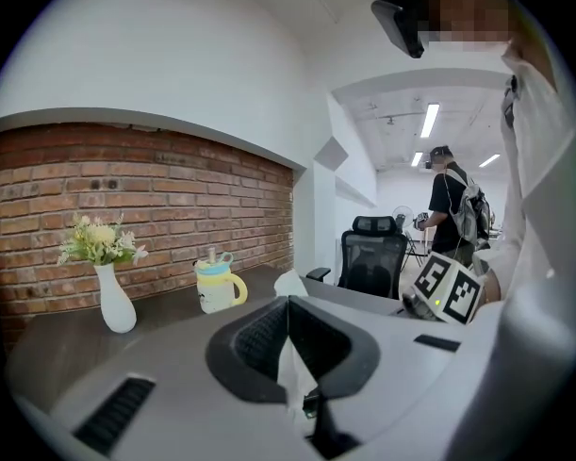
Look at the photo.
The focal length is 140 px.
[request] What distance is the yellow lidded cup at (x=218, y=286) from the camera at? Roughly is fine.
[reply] 39 cm.
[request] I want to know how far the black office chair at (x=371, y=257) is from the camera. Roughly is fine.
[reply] 103 cm.
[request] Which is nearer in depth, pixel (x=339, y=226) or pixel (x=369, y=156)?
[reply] Pixel (x=339, y=226).
